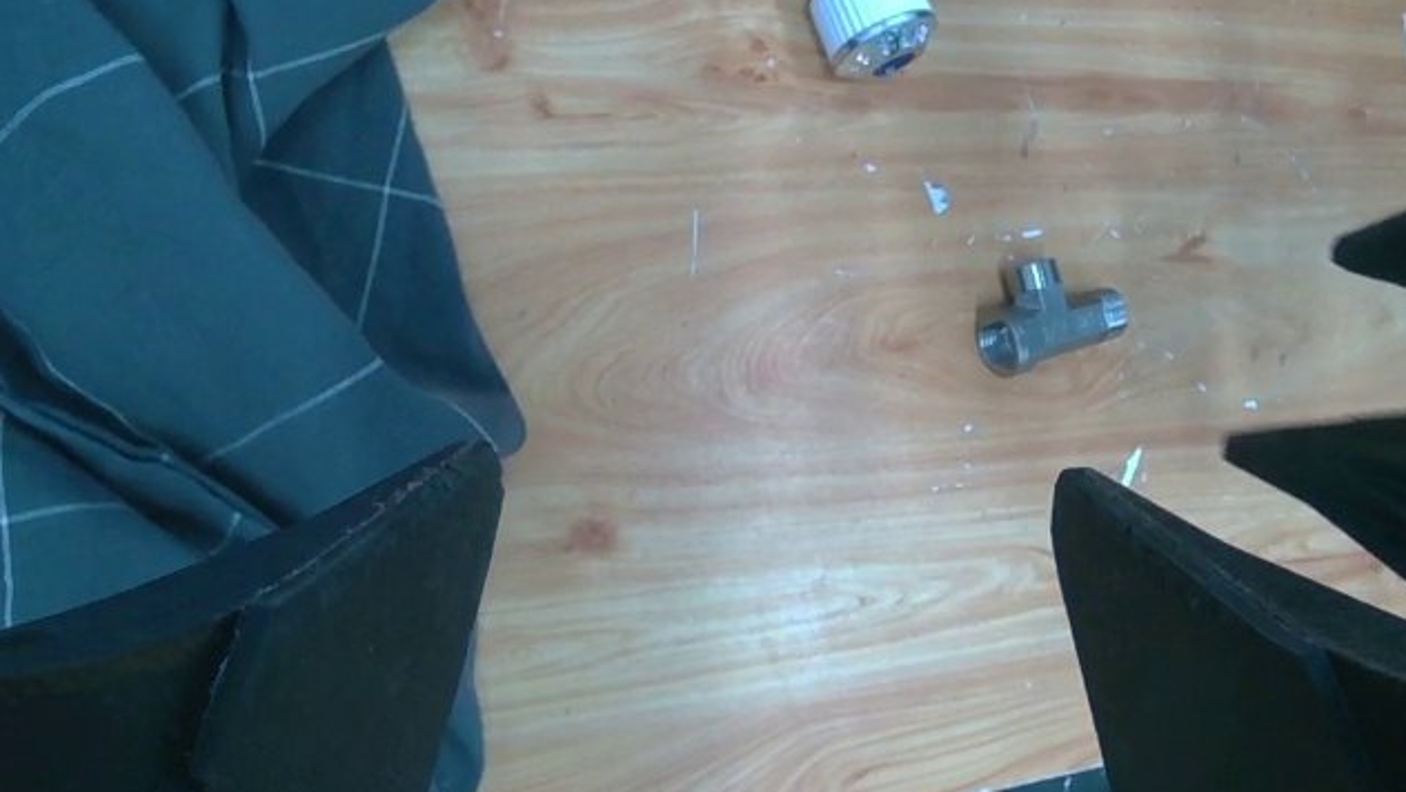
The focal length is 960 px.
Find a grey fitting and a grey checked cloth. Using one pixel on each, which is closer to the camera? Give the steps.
Grey fitting: at (1053, 323), depth ≈ 34.7 cm
Grey checked cloth: at (147, 345), depth ≈ 23.6 cm
Compare the depths: 23.6 < 34.7
Closer: grey checked cloth
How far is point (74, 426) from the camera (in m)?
0.24
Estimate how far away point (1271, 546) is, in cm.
40.4
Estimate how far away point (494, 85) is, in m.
0.31
